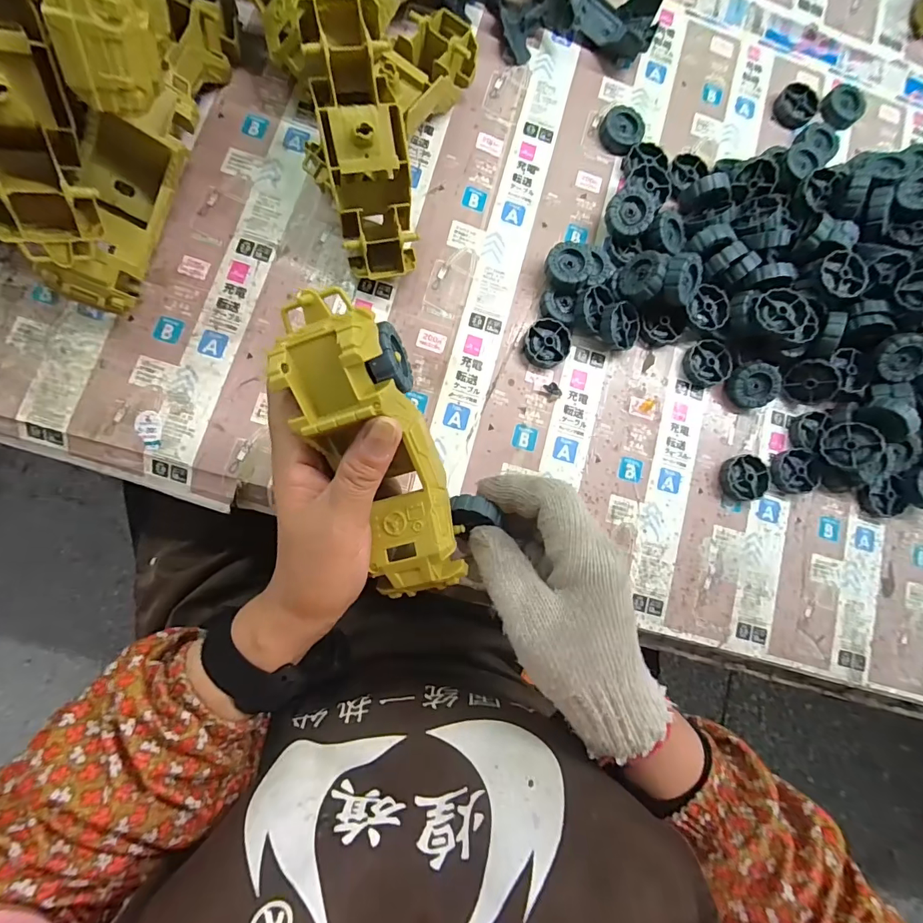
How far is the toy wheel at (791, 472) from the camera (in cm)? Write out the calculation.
Opposite edges: (770, 472), (820, 472)
Physical span ≈ 4.4 cm
Apparent span = 820 - 770 = 50 px
Focal length ≈ 440 px
Distance = focal length · physical span / apparent span = 440 · 4.4 / 50 = 38.7 cm
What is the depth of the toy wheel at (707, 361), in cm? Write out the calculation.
Opposite edges: (681, 365), (732, 365)
Physical span ≈ 4.6 cm
Apparent span = 732 - 681 = 51 px
Distance = focal length · physical span / apparent span = 440 · 4.6 / 51 = 39.7 cm
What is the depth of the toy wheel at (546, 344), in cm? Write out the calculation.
Opposite edges: (546, 318), (546, 370)
Physical span ≈ 4.4 cm
Apparent span = 370 - 318 = 52 px
Distance = focal length · physical span / apparent span = 440 · 4.4 / 52 = 37.2 cm
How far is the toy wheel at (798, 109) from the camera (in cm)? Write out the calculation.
Opposite edges: (810, 87), (779, 125)
Physical span ≈ 4.9 cm
Apparent span = √((810 - 779)² + (125 - 87)²) = 49 px
Distance = focal length · physical span / apparent span = 440 · 4.9 / 49 = 44.0 cm
